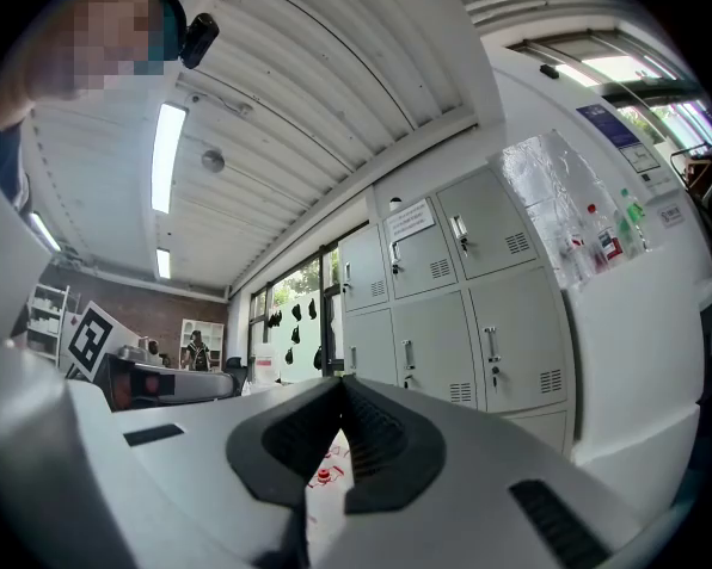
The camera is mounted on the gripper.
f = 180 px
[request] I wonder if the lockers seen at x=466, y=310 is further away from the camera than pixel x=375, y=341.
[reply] No
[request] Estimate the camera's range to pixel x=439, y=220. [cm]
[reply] 68.3 centimetres
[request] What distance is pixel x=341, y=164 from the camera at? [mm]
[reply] 1651 millimetres
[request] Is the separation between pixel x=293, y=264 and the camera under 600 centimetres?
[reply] Yes
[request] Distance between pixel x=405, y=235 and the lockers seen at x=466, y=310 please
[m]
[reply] 0.397 metres
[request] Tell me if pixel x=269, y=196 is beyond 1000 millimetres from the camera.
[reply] Yes
